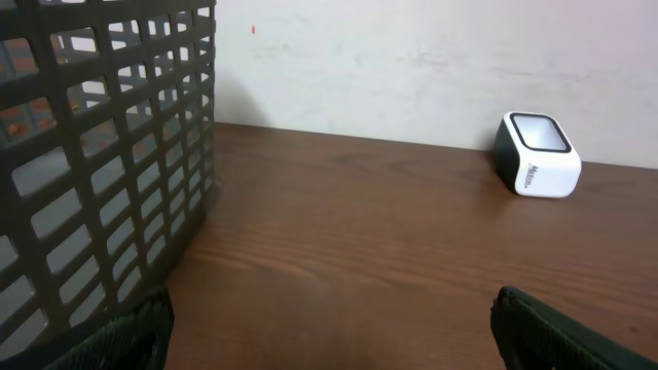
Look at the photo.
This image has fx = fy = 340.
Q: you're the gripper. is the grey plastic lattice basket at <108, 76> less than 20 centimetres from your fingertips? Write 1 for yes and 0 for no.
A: 1
